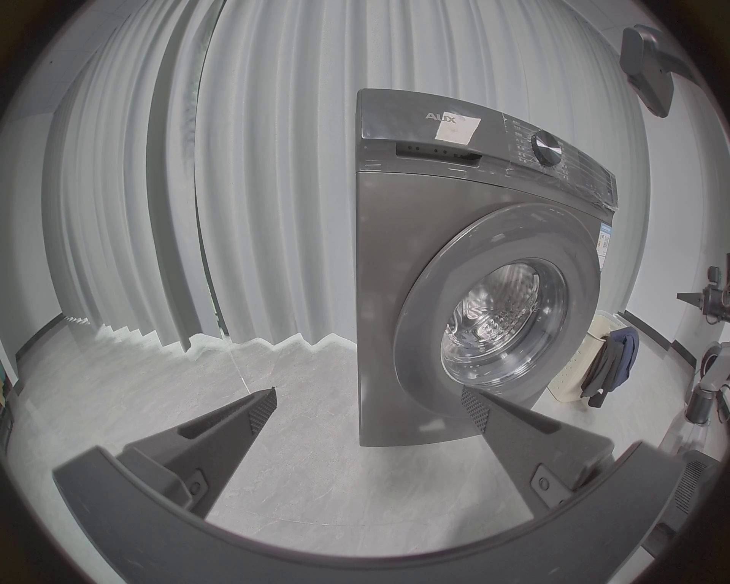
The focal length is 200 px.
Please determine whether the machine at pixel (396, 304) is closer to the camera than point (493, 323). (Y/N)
Y
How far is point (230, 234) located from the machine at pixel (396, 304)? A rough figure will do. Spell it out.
eighty-two centimetres
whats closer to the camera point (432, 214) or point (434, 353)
point (432, 214)
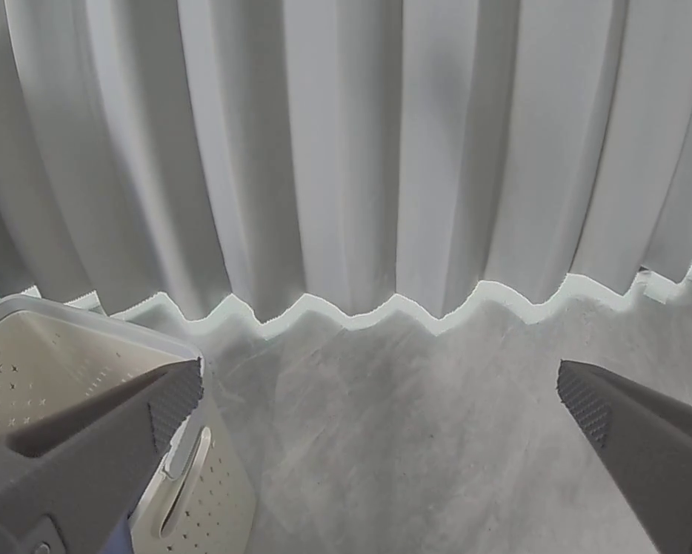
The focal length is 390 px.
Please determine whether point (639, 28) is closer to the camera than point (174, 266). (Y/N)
Y
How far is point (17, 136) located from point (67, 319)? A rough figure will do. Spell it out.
fifty-one centimetres
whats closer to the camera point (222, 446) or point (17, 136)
point (222, 446)
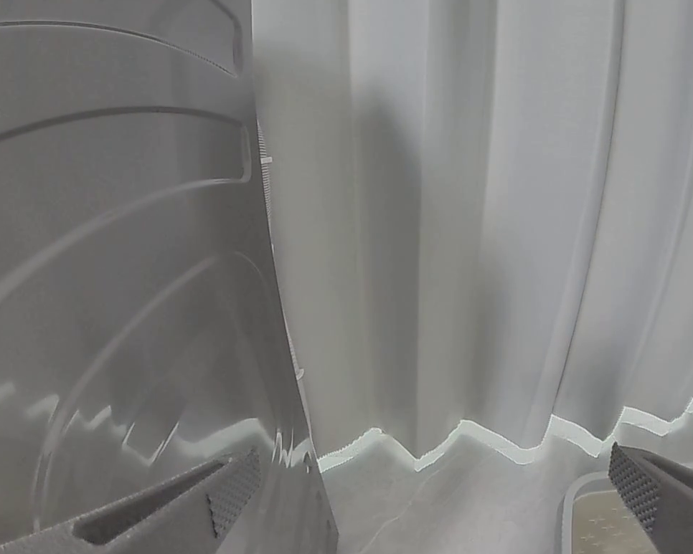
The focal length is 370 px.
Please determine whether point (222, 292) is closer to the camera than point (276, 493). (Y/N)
Y
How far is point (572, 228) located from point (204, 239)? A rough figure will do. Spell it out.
forty-seven centimetres
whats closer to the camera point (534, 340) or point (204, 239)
point (204, 239)
